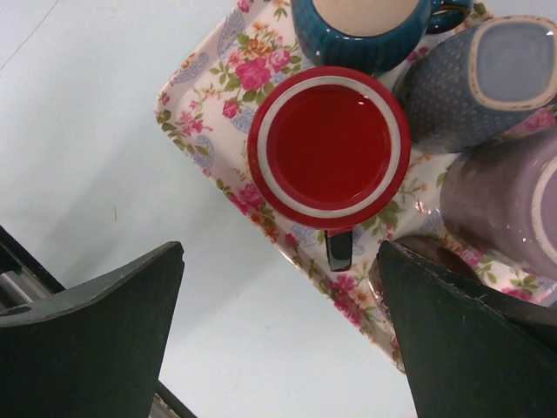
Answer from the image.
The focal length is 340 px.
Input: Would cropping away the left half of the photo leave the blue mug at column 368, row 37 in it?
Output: Yes
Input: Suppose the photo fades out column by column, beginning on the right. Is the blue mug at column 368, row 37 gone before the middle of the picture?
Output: Yes
